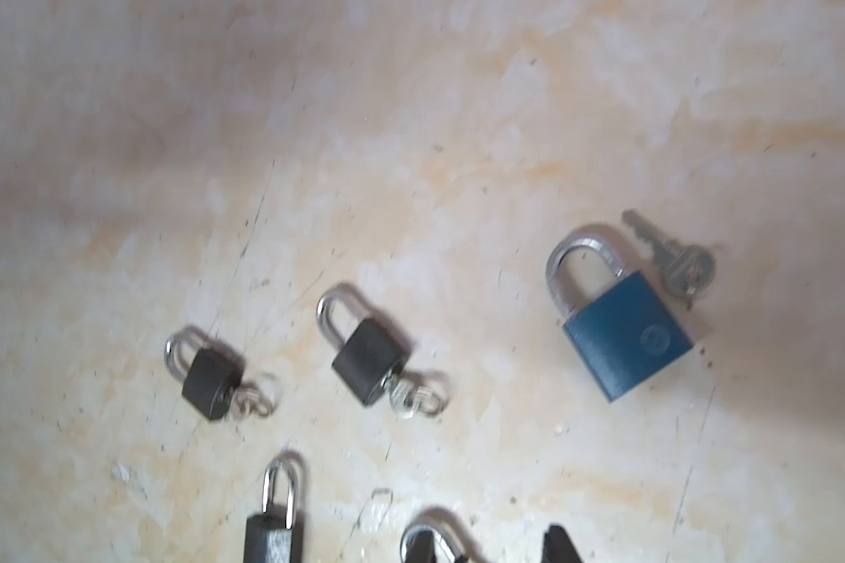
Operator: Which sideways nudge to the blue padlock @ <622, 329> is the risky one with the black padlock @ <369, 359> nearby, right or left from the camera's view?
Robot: left
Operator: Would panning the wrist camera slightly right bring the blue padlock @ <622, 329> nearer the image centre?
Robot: yes
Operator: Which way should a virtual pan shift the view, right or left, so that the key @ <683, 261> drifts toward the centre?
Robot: right
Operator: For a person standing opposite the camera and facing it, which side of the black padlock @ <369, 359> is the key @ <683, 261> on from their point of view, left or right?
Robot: left
